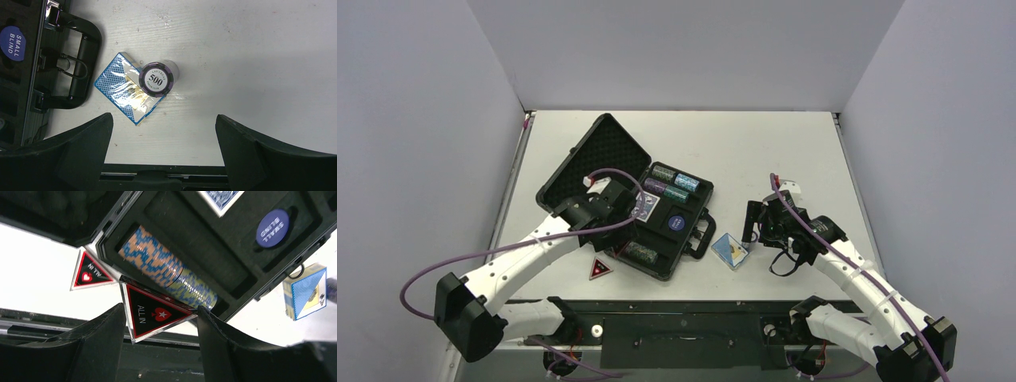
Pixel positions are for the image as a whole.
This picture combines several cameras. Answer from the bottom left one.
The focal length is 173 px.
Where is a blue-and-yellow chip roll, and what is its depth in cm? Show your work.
Position in the image: (167, 272)
Edge pixels: (159, 285), (180, 261)
Span in the image = sqrt((180 - 159)**2 + (285 - 261)**2) = 32 px
Real span ~ 3.8 cm
Depth = focal length * real span / span in the image = 173 * 3.8 / 32 = 20.5 cm
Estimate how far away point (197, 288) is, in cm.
21.2
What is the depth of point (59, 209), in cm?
15.2
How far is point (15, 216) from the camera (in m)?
0.12
